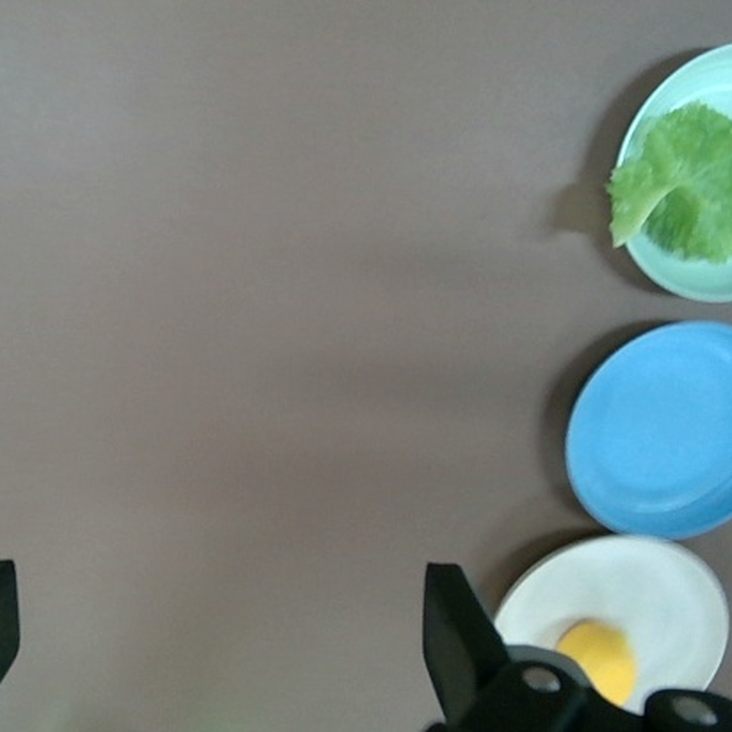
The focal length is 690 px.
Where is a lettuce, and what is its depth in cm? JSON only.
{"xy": [699, 178], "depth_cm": 53.9}
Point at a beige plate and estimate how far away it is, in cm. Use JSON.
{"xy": [631, 583], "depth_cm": 64.3}
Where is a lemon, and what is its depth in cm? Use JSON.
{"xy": [599, 654], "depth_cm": 62.5}
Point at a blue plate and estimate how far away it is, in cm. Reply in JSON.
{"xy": [677, 433], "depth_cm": 60.7}
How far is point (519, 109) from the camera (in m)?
0.542
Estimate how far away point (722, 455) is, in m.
0.614
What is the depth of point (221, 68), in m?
0.526
